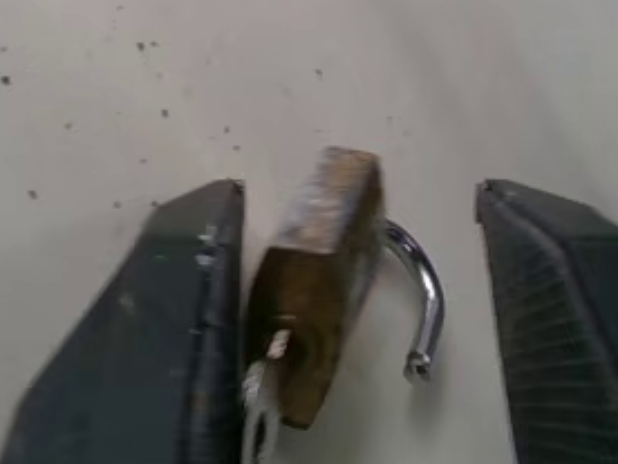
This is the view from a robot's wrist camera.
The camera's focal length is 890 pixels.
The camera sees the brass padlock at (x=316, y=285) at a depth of 105 millimetres.
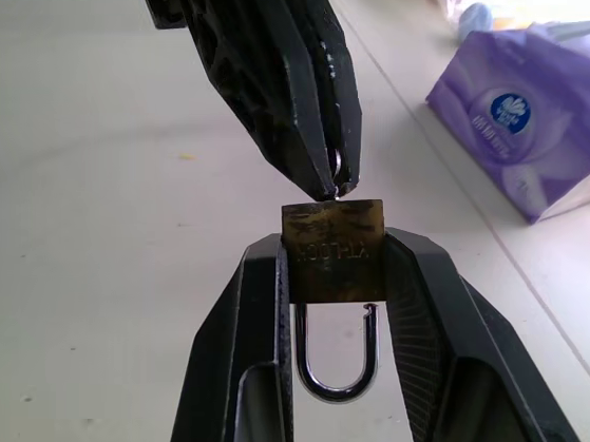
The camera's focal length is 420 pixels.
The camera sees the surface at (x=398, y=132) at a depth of 311 millimetres.
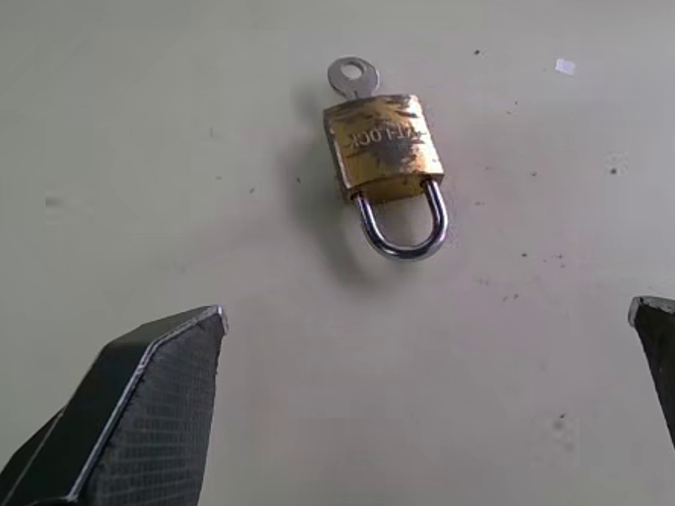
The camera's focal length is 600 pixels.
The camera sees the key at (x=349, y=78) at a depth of 165 millimetres.
